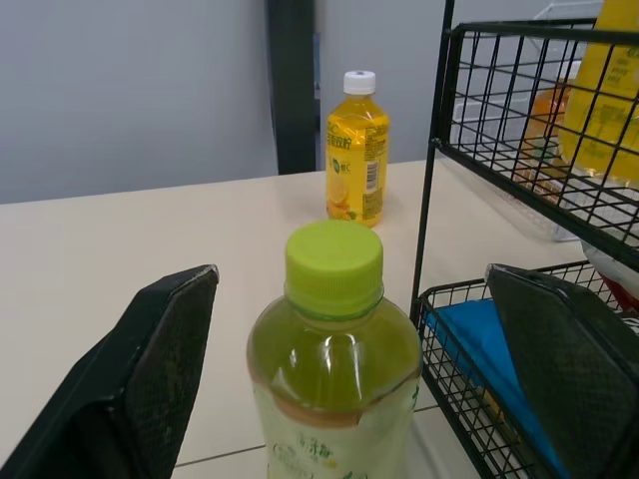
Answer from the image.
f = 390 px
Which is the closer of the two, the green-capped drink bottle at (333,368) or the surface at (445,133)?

the green-capped drink bottle at (333,368)

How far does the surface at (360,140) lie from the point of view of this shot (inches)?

15.0 inches

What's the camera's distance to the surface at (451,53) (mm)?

174 millimetres

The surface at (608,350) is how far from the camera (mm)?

61 millimetres

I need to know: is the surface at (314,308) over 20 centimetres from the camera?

no

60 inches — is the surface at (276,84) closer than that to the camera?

yes

